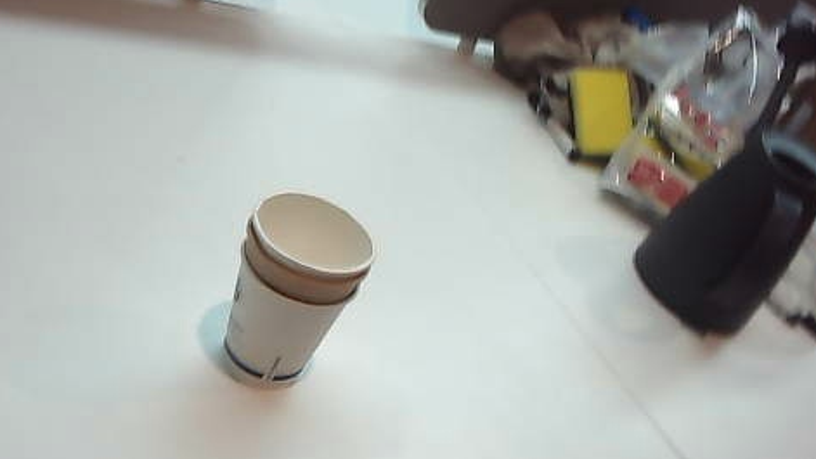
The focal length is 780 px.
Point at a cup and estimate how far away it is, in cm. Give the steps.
Pixel: (307, 253)
Edges: (239, 375), (330, 205)
Span in the image = sqrt((330 - 239)^2 + (375 - 205)^2) = 193 px
Actual span ≈ 11.9 cm
Depth = focal length * actual span / span in the image = 780 * 11.9 / 193 = 48.1 cm
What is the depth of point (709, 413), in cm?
68.2
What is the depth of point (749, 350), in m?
0.792
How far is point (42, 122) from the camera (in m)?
0.601
